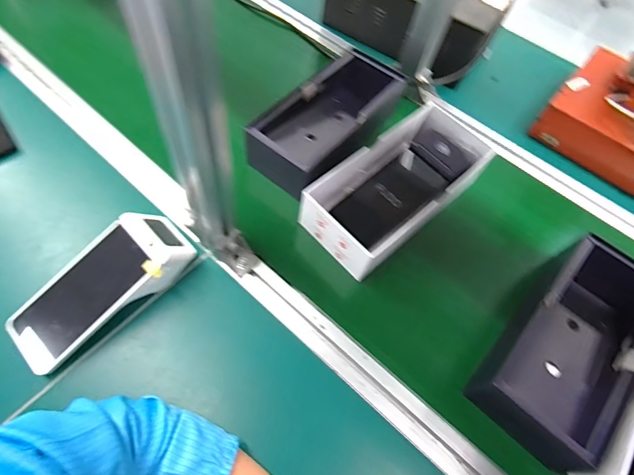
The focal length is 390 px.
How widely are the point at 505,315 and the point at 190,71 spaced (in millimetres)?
466

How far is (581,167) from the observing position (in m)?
0.648

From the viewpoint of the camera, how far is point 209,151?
33.7 cm

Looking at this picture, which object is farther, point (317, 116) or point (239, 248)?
point (317, 116)

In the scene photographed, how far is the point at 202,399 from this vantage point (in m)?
0.415

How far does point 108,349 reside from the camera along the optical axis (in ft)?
1.382

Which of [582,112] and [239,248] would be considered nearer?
[239,248]

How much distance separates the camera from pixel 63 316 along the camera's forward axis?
41.6 centimetres

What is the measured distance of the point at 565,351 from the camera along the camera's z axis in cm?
47.1

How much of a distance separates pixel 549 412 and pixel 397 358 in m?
0.162

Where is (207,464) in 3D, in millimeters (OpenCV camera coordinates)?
(-94, 195, 325)

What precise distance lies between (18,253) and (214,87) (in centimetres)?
37.0

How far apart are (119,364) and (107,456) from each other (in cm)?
16.1

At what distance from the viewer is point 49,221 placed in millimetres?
487

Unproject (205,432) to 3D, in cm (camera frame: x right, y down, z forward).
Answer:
(-10.3, 17.9, 34.9)

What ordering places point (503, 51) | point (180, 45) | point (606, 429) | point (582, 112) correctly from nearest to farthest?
point (180, 45)
point (606, 429)
point (582, 112)
point (503, 51)

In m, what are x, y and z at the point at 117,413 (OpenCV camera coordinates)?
(-0.165, 0.144, 0.307)

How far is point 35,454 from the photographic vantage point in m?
0.240

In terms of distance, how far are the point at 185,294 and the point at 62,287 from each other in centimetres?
13.6

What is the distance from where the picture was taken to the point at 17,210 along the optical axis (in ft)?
1.604

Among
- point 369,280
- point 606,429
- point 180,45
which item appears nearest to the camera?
point 180,45

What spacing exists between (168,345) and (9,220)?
0.906ft
